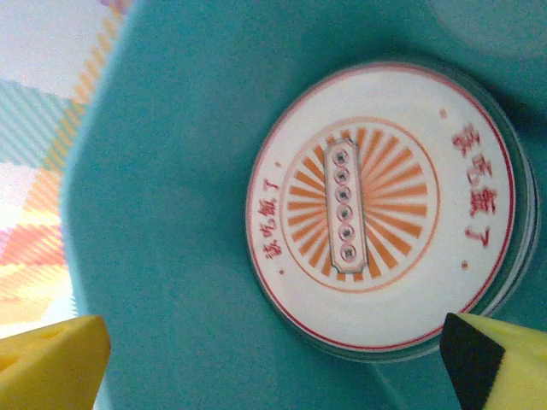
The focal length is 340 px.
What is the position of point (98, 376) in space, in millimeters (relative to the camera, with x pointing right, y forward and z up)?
(-46, 90, -46)

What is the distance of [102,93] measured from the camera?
0.196 metres

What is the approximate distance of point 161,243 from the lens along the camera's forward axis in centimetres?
21.7

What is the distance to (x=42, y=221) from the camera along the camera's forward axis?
38.2 centimetres

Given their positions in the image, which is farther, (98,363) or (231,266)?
(231,266)

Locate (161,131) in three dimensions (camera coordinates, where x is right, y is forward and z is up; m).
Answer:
(-0.072, 0.226, 0.050)

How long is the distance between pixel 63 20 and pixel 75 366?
25.5 cm

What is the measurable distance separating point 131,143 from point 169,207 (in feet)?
0.170

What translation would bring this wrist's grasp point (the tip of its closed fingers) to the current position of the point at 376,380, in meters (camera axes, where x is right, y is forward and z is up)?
(0.074, 0.142, -0.088)

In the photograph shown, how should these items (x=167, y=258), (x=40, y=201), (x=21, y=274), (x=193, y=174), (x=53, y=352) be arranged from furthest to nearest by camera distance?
(x=21, y=274) → (x=40, y=201) → (x=193, y=174) → (x=167, y=258) → (x=53, y=352)

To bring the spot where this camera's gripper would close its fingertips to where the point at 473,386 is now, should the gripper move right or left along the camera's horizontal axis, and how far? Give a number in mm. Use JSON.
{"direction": "right", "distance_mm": 48}

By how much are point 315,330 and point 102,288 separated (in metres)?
0.126

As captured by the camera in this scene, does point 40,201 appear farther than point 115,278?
Yes

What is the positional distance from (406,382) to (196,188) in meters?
0.205

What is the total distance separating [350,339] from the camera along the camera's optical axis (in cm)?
19.6

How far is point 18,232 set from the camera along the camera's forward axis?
0.381 m

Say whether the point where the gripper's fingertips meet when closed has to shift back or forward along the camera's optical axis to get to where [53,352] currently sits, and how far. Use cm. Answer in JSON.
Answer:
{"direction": "back", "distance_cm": 2.1}

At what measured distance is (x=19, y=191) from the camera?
1.110 ft

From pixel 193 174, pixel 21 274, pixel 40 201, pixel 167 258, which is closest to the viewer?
pixel 167 258

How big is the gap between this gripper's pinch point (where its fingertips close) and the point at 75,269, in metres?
0.134

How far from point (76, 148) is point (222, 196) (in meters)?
0.115

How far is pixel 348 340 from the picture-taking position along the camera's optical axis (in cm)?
19.7

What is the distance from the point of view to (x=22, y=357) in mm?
69

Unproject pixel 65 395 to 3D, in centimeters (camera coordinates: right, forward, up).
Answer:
(-4.6, 7.6, -4.3)

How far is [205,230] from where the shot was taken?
25.1 centimetres

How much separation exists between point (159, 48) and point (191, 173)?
3.73 inches

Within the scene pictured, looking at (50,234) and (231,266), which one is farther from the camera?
(50,234)
